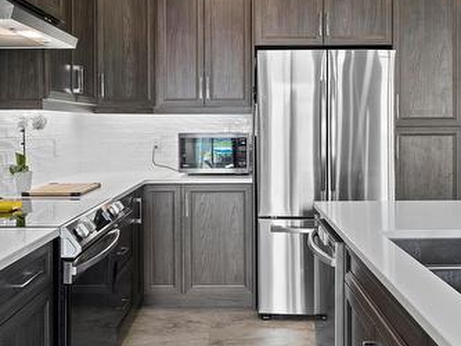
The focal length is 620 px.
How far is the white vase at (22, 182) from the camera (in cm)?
318.6
